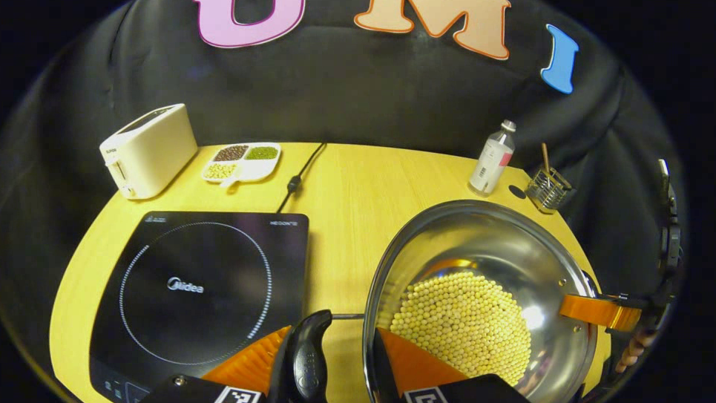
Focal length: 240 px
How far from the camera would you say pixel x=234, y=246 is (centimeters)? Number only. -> 24.7
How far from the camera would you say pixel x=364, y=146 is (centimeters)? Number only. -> 57.3
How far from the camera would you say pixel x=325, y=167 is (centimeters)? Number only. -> 48.2
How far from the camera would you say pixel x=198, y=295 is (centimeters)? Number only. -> 18.7
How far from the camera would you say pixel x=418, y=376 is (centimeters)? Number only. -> 7.3
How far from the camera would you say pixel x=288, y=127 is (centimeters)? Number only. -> 54.7
